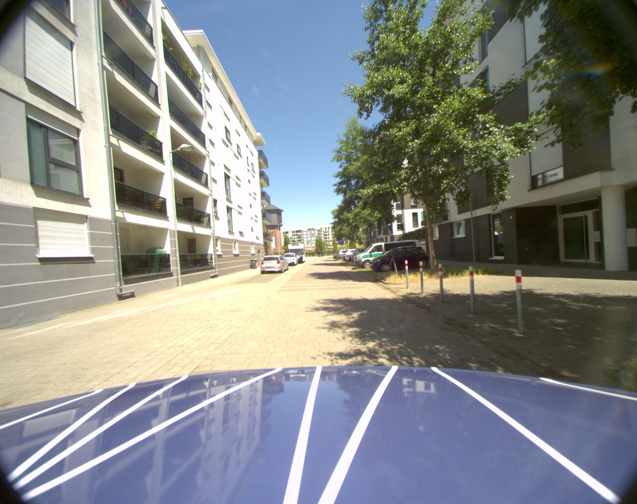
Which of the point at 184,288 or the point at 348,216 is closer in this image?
the point at 184,288

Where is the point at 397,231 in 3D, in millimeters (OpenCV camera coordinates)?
(10719, -3196, 30825)

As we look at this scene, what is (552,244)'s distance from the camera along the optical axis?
38.8 ft

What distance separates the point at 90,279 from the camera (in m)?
7.36

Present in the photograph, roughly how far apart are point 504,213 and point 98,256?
18.6 metres

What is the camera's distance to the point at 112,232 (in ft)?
26.6

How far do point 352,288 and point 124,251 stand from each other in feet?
35.3

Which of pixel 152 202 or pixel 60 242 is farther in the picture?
pixel 152 202

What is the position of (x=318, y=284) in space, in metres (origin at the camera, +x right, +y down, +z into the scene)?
(-0.07, 1.50, 11.24)

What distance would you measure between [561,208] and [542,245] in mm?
2212

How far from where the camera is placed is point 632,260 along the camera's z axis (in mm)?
8712

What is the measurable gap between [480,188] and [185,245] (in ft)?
66.7

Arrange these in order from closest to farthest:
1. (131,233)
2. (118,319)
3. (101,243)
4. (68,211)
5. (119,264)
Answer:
1. (118,319)
2. (68,211)
3. (101,243)
4. (119,264)
5. (131,233)

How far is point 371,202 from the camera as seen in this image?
10.2 metres

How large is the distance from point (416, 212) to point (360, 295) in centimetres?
2616

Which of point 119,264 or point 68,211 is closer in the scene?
point 68,211

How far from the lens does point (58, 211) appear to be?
6588 millimetres

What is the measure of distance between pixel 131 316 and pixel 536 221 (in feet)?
59.0

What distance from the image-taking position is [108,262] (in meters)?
8.01

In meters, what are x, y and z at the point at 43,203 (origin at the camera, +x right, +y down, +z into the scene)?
(-7.70, -1.40, 6.22)

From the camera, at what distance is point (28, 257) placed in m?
5.83

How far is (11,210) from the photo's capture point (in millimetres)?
5571

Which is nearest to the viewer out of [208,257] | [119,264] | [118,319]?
[118,319]
